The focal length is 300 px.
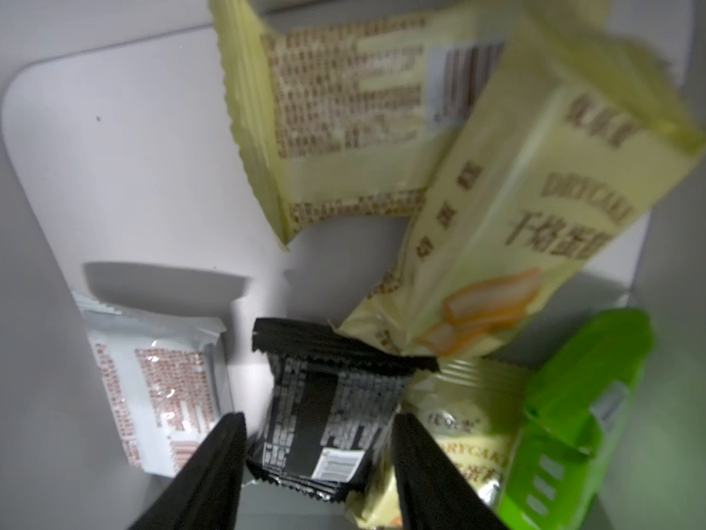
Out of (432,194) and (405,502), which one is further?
(405,502)

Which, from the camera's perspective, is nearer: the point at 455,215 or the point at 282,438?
the point at 455,215

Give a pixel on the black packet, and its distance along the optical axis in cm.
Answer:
(333,391), 8.7 cm

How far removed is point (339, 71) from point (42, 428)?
13.2 centimetres

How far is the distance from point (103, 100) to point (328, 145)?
0.07 metres

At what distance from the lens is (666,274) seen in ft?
0.29

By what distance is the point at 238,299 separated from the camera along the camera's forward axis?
0.10m

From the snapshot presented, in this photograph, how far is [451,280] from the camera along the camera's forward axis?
66 mm

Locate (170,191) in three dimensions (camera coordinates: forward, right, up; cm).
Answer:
(8.5, -5.6, 2.1)

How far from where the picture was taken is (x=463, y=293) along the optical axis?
68 mm

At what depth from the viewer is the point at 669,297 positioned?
8.9 cm

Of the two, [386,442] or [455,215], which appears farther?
[386,442]

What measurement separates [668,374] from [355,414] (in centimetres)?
8.5

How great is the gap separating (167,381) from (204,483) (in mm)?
40

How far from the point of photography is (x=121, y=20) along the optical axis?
0.07 meters

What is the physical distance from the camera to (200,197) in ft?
0.28

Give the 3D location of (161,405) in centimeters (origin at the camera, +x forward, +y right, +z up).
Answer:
(9.4, -6.5, -4.4)

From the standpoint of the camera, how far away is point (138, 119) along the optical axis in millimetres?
77
